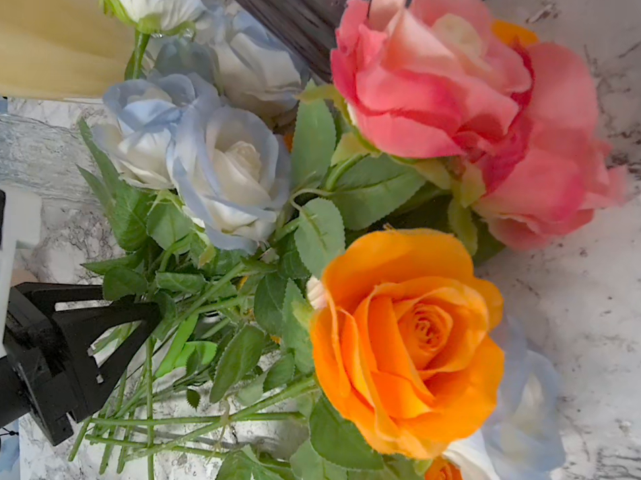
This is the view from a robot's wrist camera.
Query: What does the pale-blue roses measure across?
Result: 2.4 inches.
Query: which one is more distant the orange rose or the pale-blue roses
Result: The pale-blue roses.
